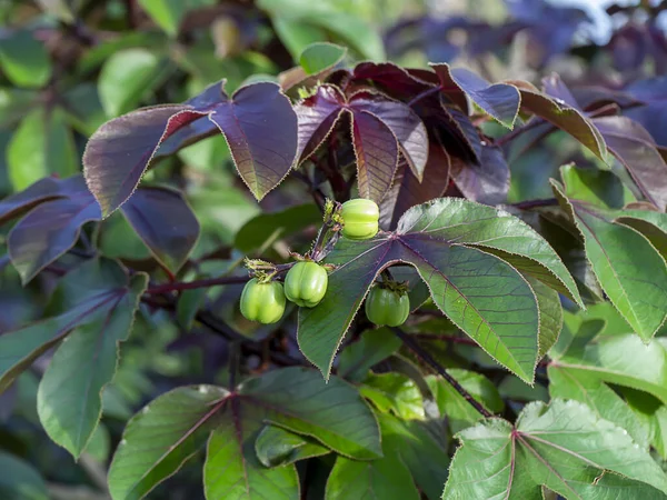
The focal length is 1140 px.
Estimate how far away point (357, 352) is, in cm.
38.9
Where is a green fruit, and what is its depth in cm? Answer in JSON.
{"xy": [306, 283], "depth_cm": 31.6}
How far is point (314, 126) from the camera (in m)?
0.354
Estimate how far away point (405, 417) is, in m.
0.375
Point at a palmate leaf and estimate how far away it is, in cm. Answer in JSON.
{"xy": [451, 278], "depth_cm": 31.5}
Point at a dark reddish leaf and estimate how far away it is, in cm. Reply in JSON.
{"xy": [235, 118], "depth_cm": 35.1}
